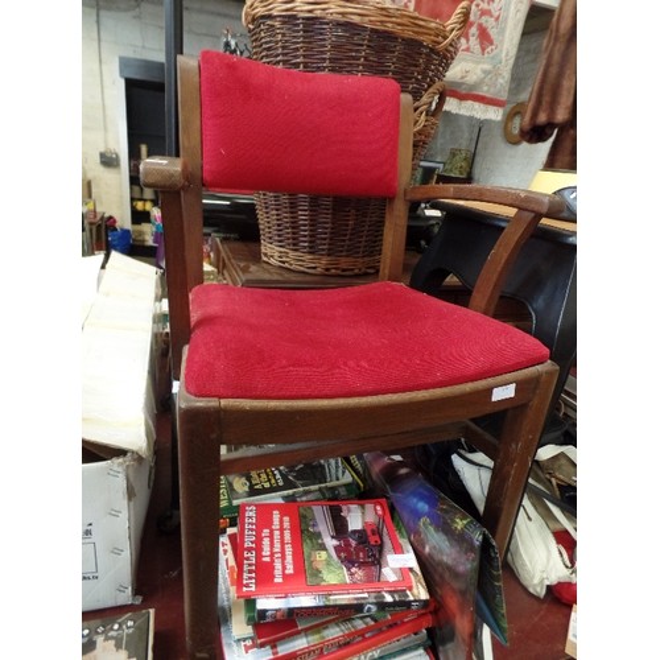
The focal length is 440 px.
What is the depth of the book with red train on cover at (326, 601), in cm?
64.5
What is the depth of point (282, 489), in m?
0.93
